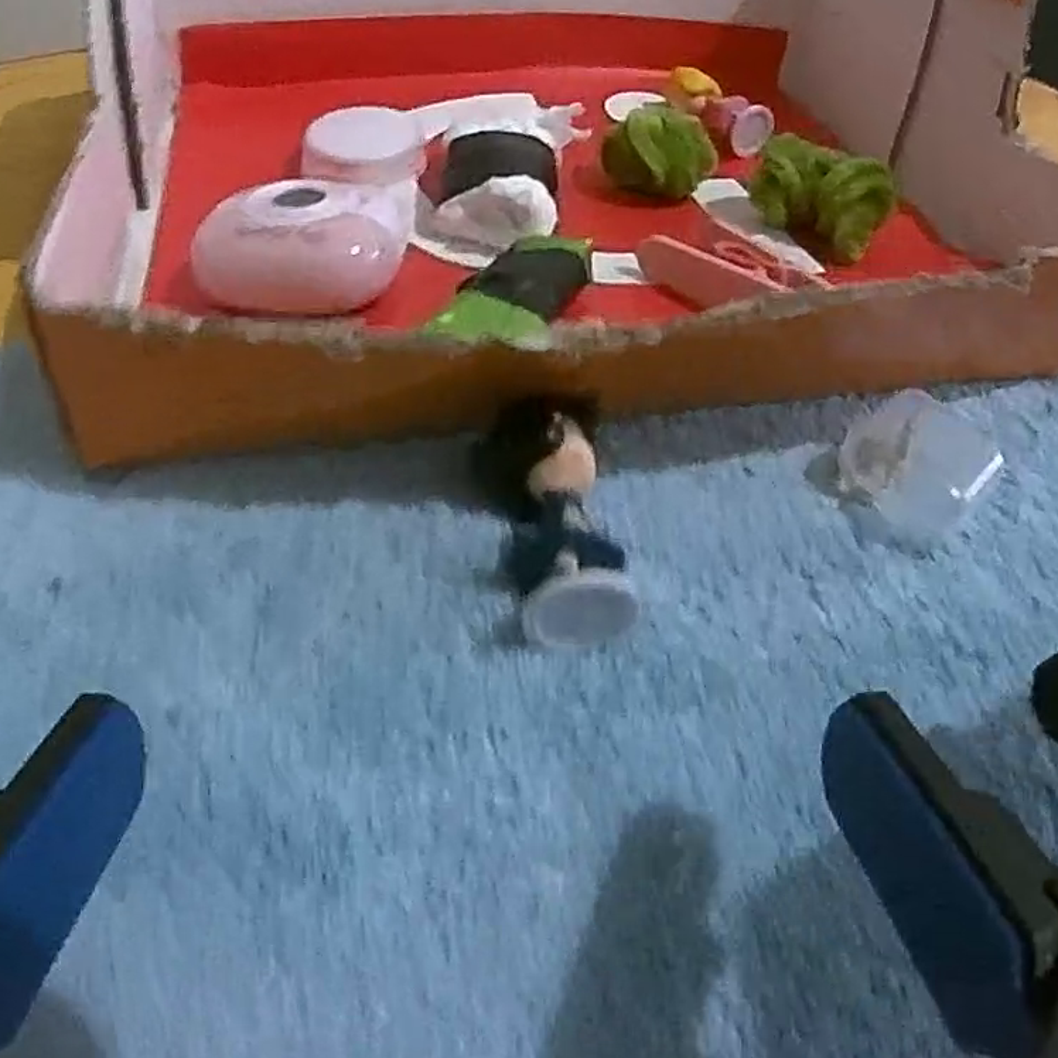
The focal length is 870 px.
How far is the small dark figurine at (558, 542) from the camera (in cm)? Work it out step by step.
Real size ≈ 4.9 cm
Opposite edges: (527, 398), (581, 647)
Apparent size = sqrt((581 - 527)^2 + (647 - 398)^2) = 255 px
Distance from the camera = focal length * real size / apparent size = 870 * 4.9 / 255 = 16.7 cm
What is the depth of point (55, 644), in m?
0.144
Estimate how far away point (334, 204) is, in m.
0.197
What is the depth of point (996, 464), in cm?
19.4
